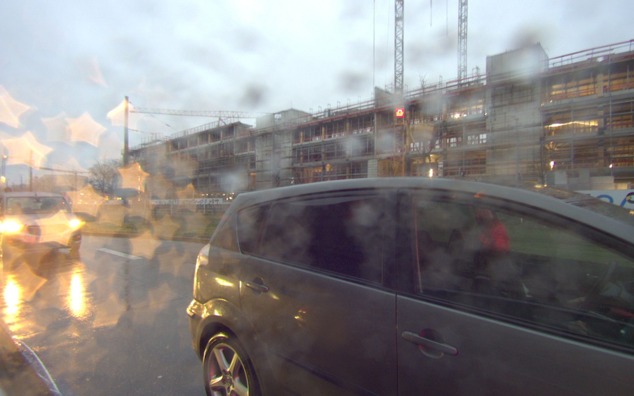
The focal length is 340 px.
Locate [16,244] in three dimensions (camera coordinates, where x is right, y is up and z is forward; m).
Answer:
(-7.89, -1.19, 9.09)

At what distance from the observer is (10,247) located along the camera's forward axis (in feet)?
29.5

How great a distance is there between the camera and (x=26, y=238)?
30.3ft

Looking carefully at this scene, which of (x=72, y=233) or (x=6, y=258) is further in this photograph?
(x=72, y=233)

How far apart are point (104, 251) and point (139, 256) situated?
1.82 meters

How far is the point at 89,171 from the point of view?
29.6 m

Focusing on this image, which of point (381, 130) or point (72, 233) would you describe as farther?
point (381, 130)

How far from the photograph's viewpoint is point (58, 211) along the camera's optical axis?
37.8 feet

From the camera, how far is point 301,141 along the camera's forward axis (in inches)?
2522

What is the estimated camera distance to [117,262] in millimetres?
8567

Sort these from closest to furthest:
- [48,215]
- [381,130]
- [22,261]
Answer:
1. [22,261]
2. [48,215]
3. [381,130]

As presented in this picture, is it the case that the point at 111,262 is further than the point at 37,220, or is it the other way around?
the point at 37,220

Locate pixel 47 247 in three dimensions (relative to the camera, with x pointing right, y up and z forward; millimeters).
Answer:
(-7463, -1338, 9560)

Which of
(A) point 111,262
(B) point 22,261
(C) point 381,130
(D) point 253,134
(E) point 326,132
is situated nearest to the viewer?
(A) point 111,262

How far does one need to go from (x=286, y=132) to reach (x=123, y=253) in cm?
5807

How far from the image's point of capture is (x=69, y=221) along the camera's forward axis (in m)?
9.98

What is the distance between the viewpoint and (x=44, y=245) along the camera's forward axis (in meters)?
9.52

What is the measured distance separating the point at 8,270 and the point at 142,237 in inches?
194

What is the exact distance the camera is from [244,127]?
79898mm

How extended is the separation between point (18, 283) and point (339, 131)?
58.3 meters

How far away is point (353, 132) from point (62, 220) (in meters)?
49.6

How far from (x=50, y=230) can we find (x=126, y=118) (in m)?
20.5

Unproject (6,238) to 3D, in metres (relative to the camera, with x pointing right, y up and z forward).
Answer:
(-8.11, -1.02, 9.01)
